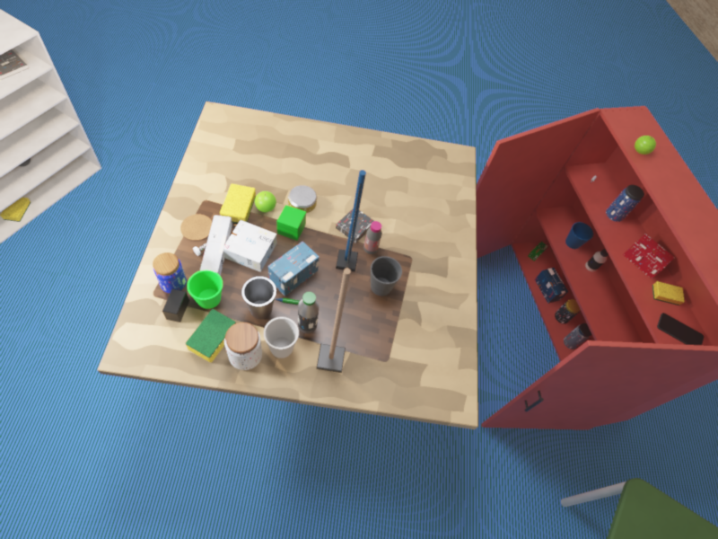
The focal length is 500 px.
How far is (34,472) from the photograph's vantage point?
1.739 m

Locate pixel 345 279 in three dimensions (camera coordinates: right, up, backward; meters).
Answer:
(-0.025, -0.019, -0.917)

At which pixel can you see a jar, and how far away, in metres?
[169,272], 1.234 metres

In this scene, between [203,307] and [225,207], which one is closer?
[203,307]

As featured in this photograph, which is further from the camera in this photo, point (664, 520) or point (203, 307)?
point (664, 520)

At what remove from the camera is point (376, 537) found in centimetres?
175.8

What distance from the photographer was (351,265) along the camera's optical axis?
140.7 cm

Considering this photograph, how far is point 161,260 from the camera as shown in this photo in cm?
124.7

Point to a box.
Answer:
[361,225]

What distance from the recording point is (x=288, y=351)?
122.4 cm

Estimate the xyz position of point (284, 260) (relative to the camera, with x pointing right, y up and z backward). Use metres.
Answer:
(-0.194, 0.025, -1.322)

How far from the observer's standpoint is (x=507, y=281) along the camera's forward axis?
2371 millimetres

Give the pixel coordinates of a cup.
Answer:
[259,296]

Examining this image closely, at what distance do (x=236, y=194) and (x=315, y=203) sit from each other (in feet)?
0.752

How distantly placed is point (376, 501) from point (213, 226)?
45.02 inches

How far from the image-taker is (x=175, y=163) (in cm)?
250.5

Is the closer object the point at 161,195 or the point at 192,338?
the point at 192,338

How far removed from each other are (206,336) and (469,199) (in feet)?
2.949

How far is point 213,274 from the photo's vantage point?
1.284 meters

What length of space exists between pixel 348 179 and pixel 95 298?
124.2 cm
